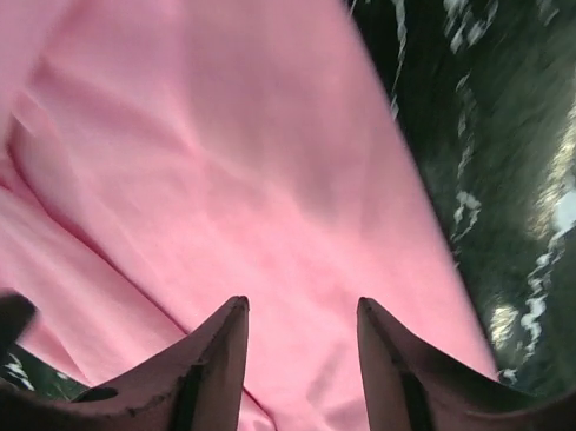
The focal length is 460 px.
How far away from the viewer does point (398, 240) sit? Give it in cm. Leave out the unit. -> 17.9
How far does the camera sit from point (567, 345)? Give it in cm. Leave out the unit. -> 19.8
If I'm looking through this camera, how far away is point (510, 205)? Give it in cm. Leave out the unit. -> 16.4
What's the camera's distance to point (58, 158)? Give it in cm. Leave out the unit. -> 18.3
Let me know the depth of point (257, 128). Give it in cm. Leave out the unit. -> 16.2
Say which is nearer to the lens: point (237, 376) or point (264, 44). -> point (237, 376)
